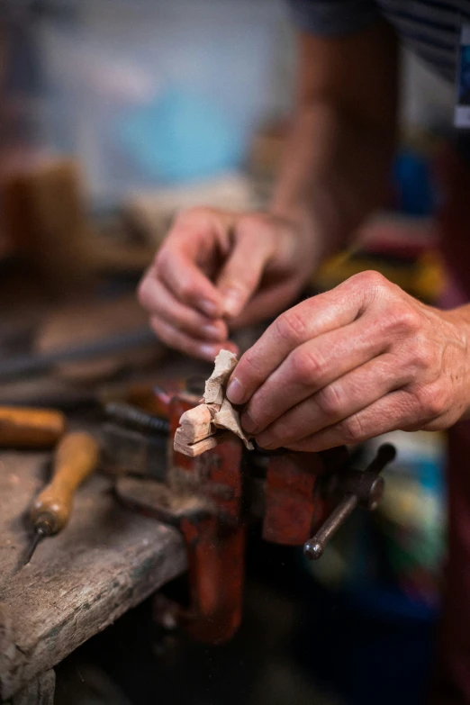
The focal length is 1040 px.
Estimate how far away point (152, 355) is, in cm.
105.0
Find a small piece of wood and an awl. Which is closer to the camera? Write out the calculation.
Small piece of wood: at (211, 413), depth ≈ 61.4 cm
Awl: at (63, 485), depth ≈ 70.8 cm
Depths: 61.4 < 70.8
Closer to the camera: small piece of wood
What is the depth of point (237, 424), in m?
0.62
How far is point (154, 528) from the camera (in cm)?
69.9
